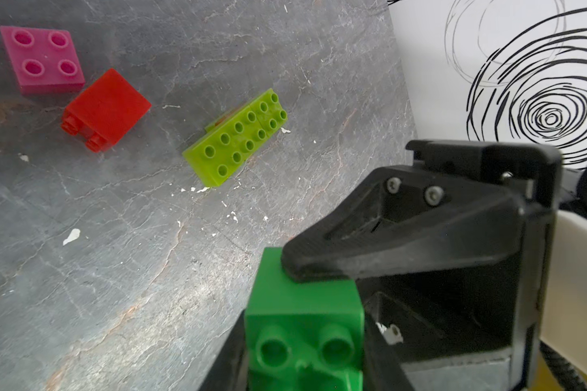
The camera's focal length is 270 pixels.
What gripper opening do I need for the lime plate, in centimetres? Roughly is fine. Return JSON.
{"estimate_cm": 4}
